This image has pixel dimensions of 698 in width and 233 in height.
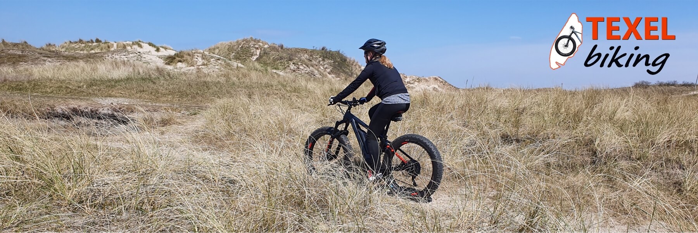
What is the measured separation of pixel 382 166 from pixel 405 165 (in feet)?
0.82

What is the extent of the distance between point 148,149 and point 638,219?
516 centimetres

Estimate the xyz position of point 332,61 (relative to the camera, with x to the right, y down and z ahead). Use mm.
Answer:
(-1147, -3897, 30141)

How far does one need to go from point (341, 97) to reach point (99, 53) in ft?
82.7

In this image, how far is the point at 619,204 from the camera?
4492 mm

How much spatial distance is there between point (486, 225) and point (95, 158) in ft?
12.9

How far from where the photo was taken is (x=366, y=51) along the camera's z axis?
452 centimetres

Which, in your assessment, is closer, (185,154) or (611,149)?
(185,154)

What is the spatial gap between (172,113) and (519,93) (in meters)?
8.04

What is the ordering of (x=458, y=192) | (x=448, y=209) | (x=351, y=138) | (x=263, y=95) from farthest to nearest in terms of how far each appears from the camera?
(x=263, y=95) → (x=351, y=138) → (x=458, y=192) → (x=448, y=209)

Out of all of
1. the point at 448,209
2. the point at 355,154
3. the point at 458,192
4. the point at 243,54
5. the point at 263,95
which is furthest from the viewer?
the point at 243,54

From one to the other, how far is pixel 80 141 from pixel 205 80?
13.4m

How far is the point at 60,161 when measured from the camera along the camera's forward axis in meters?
4.38

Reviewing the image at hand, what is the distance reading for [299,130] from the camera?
283 inches

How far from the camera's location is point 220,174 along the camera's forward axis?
4387 mm

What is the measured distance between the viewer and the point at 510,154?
19.2ft

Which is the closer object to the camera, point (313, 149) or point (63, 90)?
point (313, 149)

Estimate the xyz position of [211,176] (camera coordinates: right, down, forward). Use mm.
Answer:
(-1383, 603, 4242)

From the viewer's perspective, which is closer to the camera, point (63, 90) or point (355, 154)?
point (355, 154)

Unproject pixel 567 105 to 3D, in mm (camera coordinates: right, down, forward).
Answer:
(4549, -226, 8820)

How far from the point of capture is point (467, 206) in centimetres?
384

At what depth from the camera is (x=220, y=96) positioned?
12852 millimetres

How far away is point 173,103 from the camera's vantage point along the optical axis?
11.4 metres
